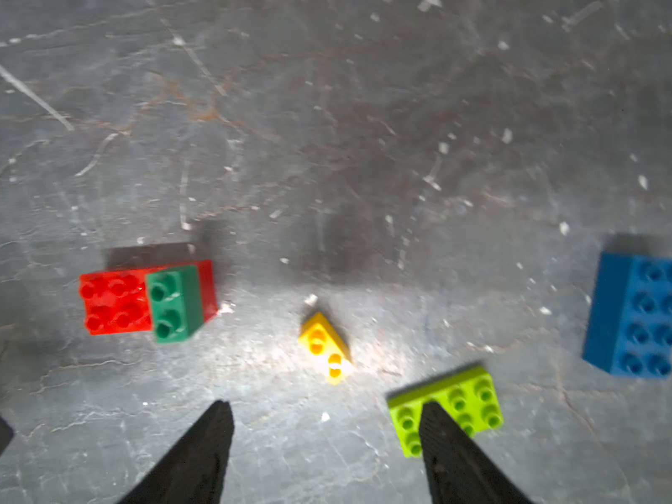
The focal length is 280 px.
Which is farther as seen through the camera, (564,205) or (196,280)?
(564,205)

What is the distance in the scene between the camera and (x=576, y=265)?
17.4cm

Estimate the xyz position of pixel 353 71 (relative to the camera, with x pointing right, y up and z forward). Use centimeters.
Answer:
(0.9, 9.4, 15.8)

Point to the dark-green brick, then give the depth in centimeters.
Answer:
(175, 303), 13.0 centimeters

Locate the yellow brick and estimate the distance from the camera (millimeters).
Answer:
[326,345], 152 millimeters

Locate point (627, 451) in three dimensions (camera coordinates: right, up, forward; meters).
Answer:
(0.191, -0.122, 0.188)

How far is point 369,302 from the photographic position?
0.173 m

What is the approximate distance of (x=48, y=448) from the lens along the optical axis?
0.178 metres

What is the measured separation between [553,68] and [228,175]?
19.2 cm

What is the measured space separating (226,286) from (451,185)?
0.145 meters

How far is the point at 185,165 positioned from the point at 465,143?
0.161 meters

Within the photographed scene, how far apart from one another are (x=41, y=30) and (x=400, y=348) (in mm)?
264

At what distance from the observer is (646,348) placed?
159 mm

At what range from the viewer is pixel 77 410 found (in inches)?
6.90

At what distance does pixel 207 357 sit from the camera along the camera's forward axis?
0.174 m

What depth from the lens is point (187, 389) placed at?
0.576ft

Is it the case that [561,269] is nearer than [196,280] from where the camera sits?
No

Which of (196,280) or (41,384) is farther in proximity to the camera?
(41,384)

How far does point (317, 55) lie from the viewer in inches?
6.15
